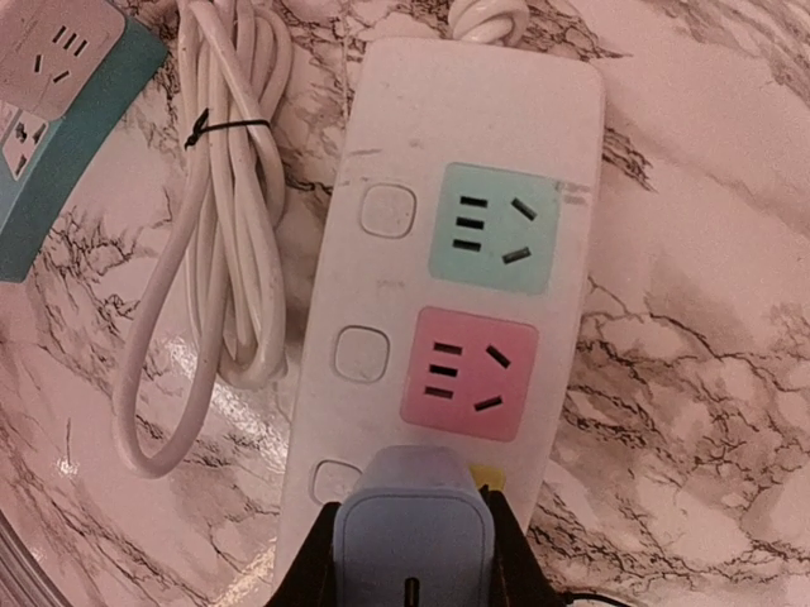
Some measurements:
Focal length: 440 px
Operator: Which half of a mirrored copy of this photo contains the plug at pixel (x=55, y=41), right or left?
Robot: right
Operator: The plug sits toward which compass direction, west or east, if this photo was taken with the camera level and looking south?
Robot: east
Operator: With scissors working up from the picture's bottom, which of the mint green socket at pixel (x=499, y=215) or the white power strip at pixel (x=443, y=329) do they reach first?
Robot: the white power strip
